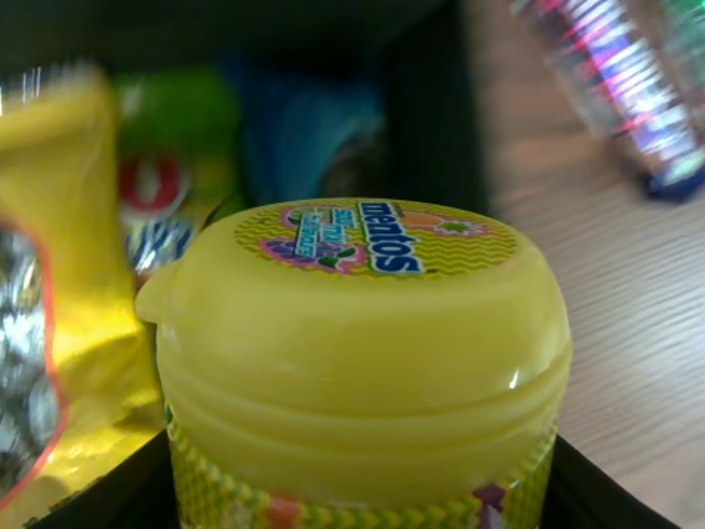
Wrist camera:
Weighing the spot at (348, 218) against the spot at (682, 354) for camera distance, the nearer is the spot at (348, 218).
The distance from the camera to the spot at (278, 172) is 0.163 m.
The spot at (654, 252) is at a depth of 0.237 m.
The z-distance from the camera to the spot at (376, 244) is 0.066 m.
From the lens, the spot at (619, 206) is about 0.225 m away.
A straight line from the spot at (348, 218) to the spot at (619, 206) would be 0.196 m long.
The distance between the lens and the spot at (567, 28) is 0.185 m.
